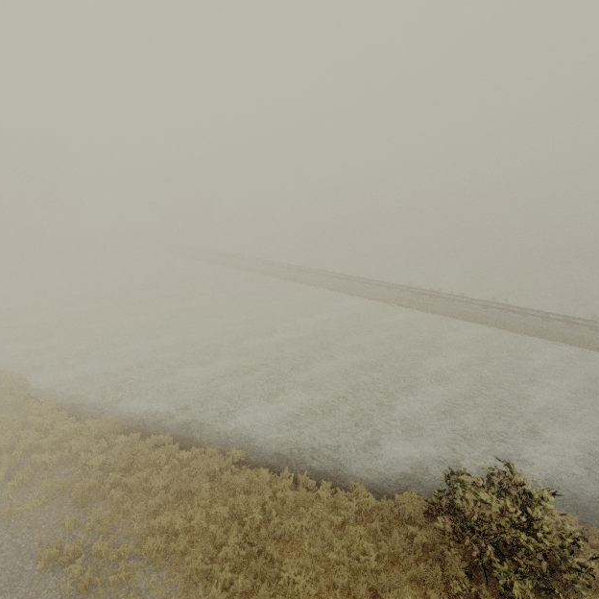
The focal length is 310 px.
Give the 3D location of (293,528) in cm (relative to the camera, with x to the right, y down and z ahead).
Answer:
(-17, 618, 833)

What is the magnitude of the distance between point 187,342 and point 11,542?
1295 centimetres

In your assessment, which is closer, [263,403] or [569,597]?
[569,597]

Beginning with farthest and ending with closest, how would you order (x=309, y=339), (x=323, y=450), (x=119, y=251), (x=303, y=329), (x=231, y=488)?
1. (x=119, y=251)
2. (x=303, y=329)
3. (x=309, y=339)
4. (x=323, y=450)
5. (x=231, y=488)

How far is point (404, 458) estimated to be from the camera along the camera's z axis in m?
11.5

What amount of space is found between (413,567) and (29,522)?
10.2 meters

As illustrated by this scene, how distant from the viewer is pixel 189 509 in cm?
896

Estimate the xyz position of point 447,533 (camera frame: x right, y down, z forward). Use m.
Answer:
(3.39, 5.34, 7.01)

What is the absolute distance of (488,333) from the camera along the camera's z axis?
77.2ft

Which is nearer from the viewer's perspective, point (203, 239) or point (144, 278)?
point (144, 278)

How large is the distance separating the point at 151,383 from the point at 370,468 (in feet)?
36.7

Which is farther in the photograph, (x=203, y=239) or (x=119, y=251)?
(x=203, y=239)

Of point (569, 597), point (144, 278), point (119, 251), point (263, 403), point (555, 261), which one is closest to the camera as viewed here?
point (569, 597)

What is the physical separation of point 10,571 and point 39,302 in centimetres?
2534

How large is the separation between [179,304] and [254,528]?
2228cm

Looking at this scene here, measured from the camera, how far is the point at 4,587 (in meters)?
7.04

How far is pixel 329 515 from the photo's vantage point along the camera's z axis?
8.80 m

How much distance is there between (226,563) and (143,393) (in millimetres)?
9330

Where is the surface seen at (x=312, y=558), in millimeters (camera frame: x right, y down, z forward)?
(338, 6695, 7981)
